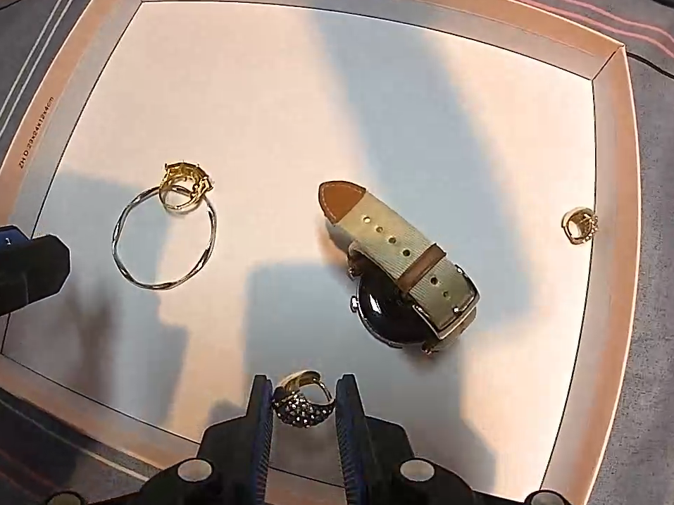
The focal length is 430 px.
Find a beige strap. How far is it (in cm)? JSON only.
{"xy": [421, 270], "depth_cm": 12.2}
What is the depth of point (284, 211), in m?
0.192
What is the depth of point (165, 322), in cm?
18.9
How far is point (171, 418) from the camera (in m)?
0.181
